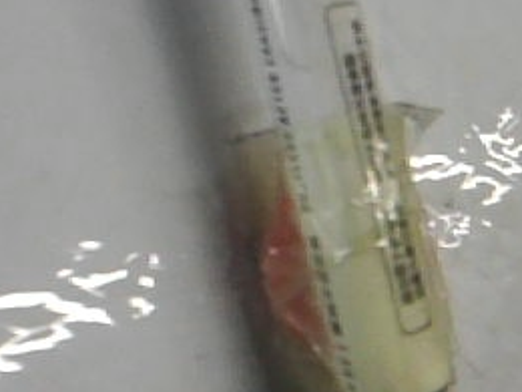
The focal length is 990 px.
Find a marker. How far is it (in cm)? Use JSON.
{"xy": [348, 260], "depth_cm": 13.0}
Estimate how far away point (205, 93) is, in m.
0.14
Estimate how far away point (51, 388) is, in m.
0.13
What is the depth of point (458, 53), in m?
0.17
